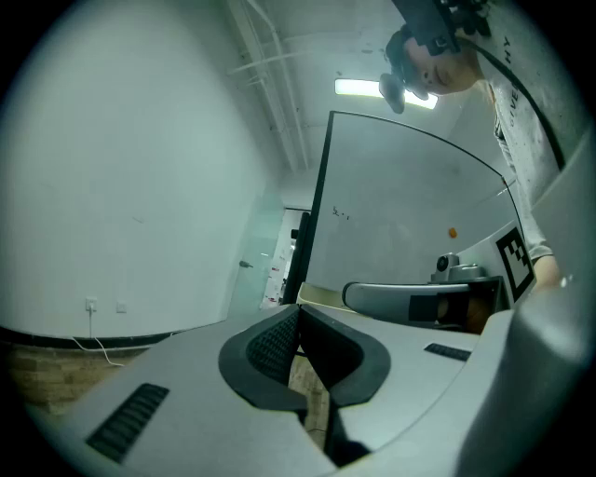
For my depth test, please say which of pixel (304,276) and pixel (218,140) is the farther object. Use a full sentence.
Between pixel (304,276) and pixel (218,140), the more distant from the lens is pixel (218,140).
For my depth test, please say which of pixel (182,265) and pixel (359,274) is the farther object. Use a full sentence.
Between pixel (182,265) and pixel (359,274), the more distant from the lens is pixel (182,265).
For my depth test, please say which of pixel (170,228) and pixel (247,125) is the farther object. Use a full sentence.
Between pixel (170,228) and pixel (247,125), the more distant from the lens is pixel (247,125).
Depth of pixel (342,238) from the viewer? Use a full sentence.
The distance between the lens and pixel (342,238) is 0.33 metres.
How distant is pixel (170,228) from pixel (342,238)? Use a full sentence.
Measured point to point, pixel (342,238) and pixel (170,228) are 1.47 metres apart.
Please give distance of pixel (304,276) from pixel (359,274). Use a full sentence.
From pixel (304,276) to pixel (359,274) it is 0.13 metres.
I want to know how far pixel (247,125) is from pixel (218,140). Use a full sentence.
The direct distance between pixel (247,125) and pixel (218,140) works out to 0.65 metres.
